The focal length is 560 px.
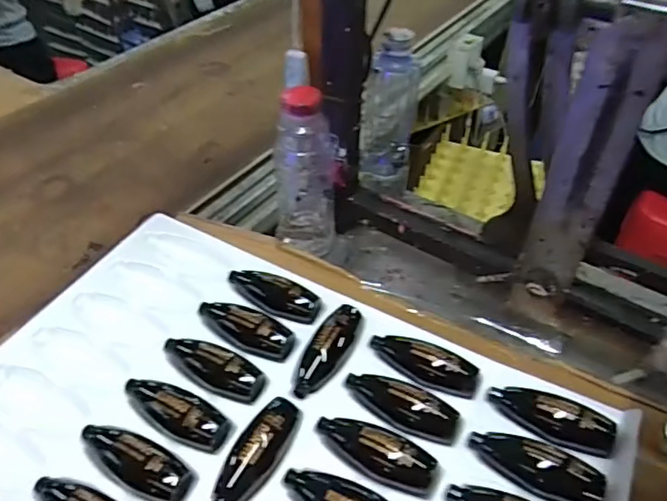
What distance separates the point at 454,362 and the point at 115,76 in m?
0.89

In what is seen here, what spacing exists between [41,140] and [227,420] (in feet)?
2.22

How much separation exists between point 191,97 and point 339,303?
62.6 cm

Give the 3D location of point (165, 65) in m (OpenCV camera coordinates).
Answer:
(-0.335, -0.370, 1.115)

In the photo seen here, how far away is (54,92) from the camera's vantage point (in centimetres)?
102.6

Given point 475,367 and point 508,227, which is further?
point 508,227

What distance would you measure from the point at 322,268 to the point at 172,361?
0.20 meters

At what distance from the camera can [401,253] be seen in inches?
26.39

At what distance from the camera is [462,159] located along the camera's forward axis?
1129 millimetres

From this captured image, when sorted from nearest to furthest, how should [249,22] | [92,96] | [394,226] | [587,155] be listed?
1. [587,155]
2. [394,226]
3. [92,96]
4. [249,22]

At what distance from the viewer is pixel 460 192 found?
105.0 centimetres

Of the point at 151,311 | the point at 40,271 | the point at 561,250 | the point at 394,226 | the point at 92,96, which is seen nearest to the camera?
the point at 561,250

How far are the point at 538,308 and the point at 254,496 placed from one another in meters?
0.32

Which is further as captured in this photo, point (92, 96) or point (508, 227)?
point (92, 96)

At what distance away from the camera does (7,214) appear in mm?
797

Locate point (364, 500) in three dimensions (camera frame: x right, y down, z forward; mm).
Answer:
(24, 194, 434)

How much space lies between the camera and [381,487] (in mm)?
440

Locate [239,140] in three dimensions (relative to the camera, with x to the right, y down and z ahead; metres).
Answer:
(-0.157, -0.185, 0.937)

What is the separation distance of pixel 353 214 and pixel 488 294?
0.585 ft

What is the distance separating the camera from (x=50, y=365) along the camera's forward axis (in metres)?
0.53

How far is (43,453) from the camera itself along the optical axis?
18.39 inches

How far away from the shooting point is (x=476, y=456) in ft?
1.51

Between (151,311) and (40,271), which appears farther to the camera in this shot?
(40,271)
